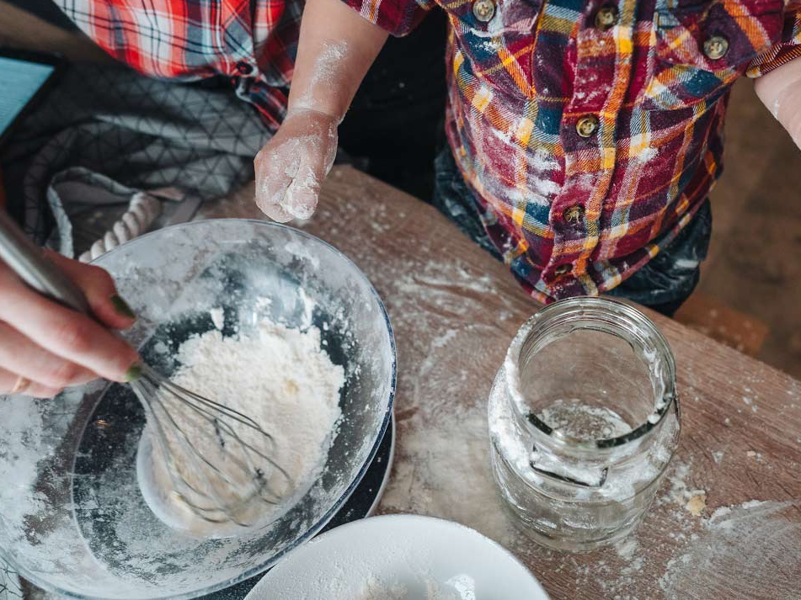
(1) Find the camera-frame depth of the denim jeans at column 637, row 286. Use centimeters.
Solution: 67.9
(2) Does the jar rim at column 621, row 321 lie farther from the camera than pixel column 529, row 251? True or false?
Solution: False
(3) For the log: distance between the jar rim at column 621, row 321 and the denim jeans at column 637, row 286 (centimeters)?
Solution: 22.4
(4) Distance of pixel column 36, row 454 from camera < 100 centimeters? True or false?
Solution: True
